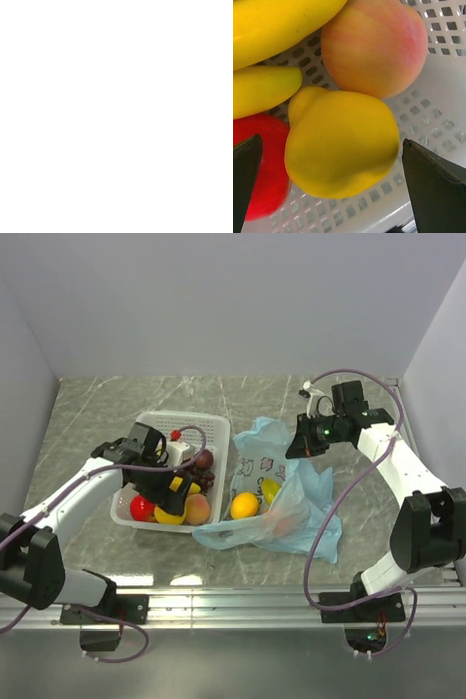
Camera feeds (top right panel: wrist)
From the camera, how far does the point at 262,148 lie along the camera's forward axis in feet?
0.508

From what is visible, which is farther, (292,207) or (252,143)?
(292,207)

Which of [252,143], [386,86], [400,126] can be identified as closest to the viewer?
[252,143]

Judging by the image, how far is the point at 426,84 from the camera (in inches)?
8.20

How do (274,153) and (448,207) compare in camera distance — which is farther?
(274,153)

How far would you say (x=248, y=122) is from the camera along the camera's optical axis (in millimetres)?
160

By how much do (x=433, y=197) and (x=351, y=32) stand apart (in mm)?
96

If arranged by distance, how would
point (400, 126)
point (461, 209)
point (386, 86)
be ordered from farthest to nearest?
1. point (400, 126)
2. point (386, 86)
3. point (461, 209)

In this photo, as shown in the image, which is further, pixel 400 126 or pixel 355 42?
pixel 400 126

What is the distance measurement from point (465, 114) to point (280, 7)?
0.458 feet

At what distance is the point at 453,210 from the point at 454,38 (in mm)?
122

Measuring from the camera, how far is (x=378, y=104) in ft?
0.486

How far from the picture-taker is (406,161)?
143mm

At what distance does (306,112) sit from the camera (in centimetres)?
14.9

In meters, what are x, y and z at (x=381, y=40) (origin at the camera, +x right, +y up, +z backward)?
(0.018, 0.043, -0.141)

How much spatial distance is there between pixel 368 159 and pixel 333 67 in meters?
0.062

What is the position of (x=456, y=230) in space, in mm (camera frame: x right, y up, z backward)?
(35, -37, -81)

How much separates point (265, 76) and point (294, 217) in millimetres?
112

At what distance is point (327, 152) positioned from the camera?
134 mm

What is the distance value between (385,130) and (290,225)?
0.369 ft

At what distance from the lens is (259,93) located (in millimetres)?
153

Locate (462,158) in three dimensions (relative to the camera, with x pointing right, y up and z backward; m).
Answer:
(0.074, -0.027, -0.163)

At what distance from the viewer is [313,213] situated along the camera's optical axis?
187mm
